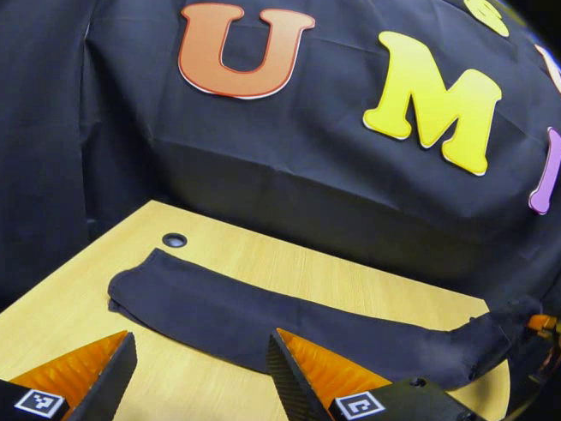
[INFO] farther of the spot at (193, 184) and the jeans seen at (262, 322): spot at (193, 184)
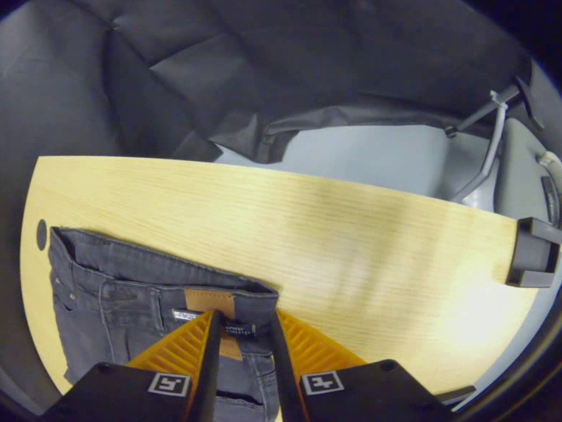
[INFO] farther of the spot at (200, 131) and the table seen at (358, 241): spot at (200, 131)
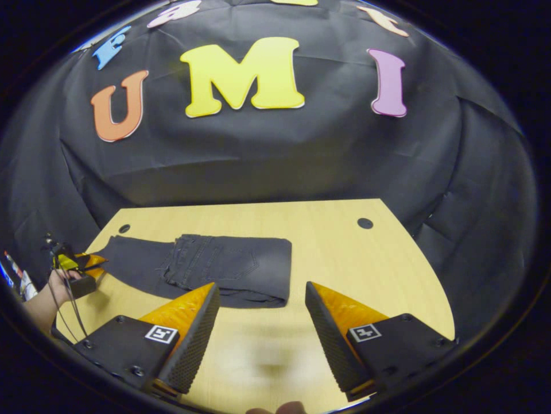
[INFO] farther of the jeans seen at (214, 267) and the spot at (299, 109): spot at (299, 109)
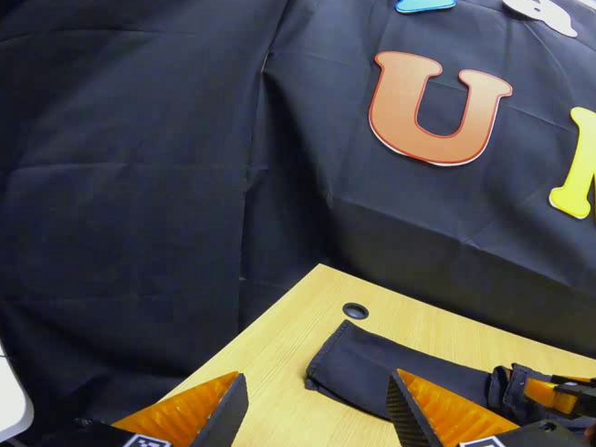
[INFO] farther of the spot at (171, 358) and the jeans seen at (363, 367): spot at (171, 358)
